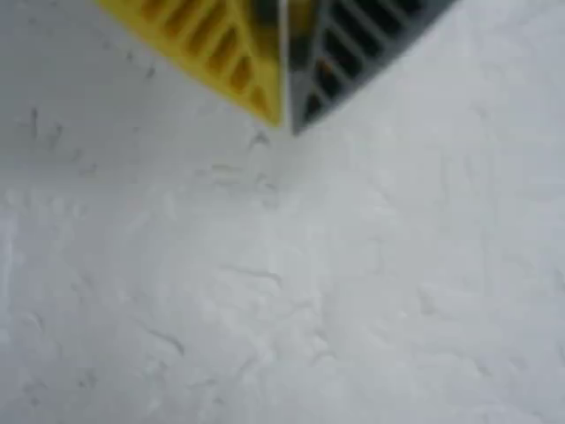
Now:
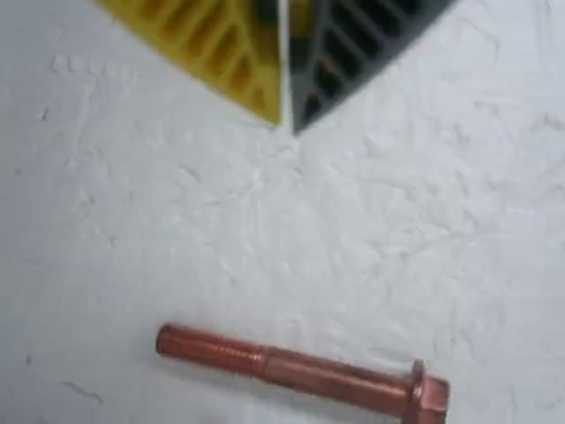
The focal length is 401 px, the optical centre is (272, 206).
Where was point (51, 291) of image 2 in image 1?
out of view
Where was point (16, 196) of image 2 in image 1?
out of view
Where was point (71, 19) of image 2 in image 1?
out of view
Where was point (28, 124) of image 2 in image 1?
out of view
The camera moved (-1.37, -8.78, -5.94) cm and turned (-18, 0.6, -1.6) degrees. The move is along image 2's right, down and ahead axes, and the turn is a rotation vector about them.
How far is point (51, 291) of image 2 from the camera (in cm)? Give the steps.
In image 1: out of view, so can't triangulate
Estimated depth ≈ 24.1 cm
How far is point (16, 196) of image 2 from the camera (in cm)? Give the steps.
In image 1: out of view, so can't triangulate
Estimated depth ≈ 24.3 cm
